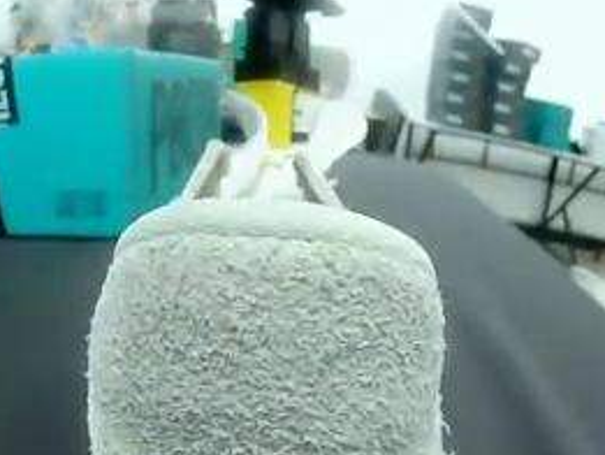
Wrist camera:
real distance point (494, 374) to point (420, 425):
20.4 centimetres.
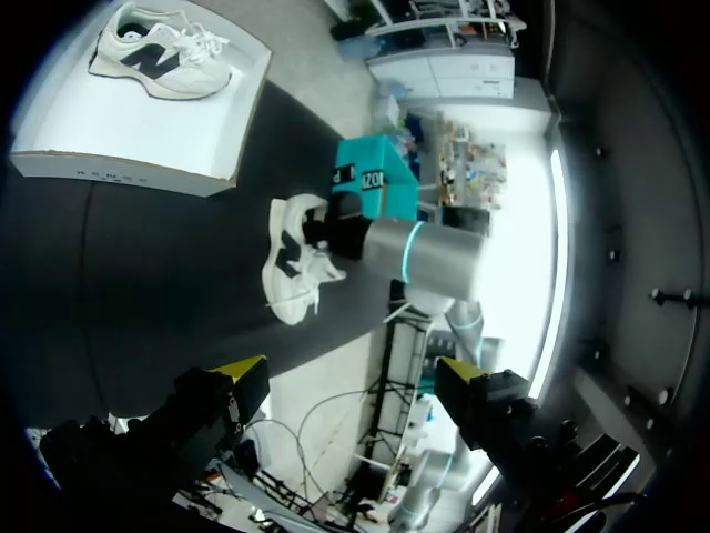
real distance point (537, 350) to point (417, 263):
348.8 centimetres.
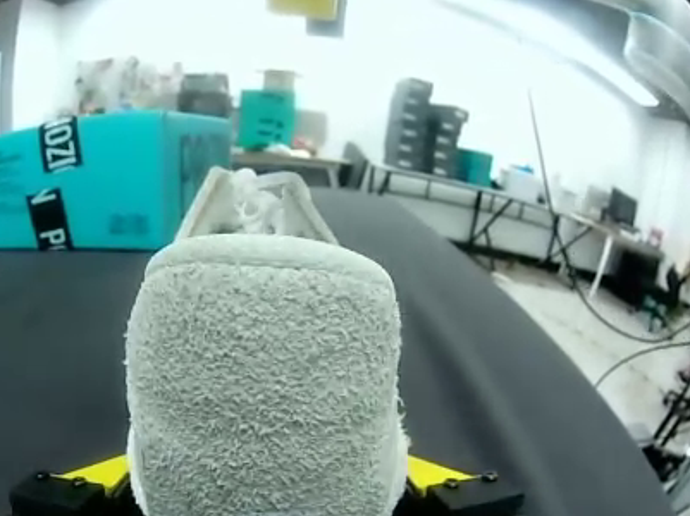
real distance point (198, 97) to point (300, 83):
87.5 centimetres.
